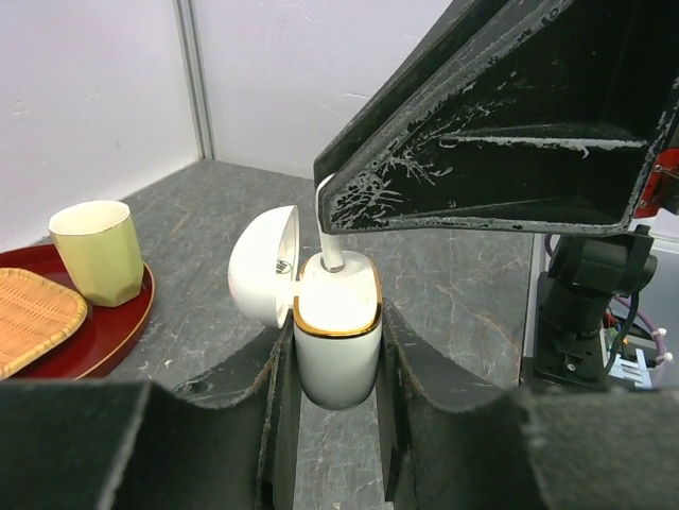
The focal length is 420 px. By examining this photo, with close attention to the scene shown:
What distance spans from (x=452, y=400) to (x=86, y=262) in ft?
1.619

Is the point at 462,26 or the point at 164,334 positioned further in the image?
the point at 164,334

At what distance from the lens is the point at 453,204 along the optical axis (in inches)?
4.53

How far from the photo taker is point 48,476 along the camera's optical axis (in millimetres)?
30

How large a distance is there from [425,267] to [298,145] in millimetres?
420

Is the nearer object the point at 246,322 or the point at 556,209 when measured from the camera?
the point at 556,209

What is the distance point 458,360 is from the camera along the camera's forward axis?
1.507ft

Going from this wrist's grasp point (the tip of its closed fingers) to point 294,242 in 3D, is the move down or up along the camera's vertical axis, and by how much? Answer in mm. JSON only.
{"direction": "up", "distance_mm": 23}

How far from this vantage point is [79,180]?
71.0 cm

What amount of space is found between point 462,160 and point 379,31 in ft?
2.269

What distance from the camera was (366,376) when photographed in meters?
0.106

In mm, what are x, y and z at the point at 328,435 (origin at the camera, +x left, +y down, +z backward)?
(16, 163, -380)

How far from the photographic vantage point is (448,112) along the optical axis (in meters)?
0.101

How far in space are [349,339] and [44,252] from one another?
635 mm

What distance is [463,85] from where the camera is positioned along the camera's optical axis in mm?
96

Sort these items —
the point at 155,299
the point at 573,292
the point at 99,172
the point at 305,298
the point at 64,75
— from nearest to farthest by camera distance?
1. the point at 305,298
2. the point at 573,292
3. the point at 155,299
4. the point at 64,75
5. the point at 99,172

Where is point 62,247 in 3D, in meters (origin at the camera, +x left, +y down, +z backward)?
(0.308, -0.011, -0.446)

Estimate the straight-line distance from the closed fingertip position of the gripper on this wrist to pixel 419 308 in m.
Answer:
0.395

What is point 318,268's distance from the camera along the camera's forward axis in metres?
0.118

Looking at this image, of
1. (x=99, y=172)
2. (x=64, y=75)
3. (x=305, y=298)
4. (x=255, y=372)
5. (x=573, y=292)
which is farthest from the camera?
(x=99, y=172)

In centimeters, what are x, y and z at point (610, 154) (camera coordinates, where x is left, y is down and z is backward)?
(-6.7, -2.6, -10.4)

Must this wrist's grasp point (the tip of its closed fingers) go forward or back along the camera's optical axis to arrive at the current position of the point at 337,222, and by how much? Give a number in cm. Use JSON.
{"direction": "back", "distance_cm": 3.7}

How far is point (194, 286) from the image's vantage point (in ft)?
1.818

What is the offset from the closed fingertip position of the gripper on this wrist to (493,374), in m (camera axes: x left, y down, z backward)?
(-0.161, 0.108, -0.295)

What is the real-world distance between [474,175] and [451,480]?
0.079 metres

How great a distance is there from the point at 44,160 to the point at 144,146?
0.197 m
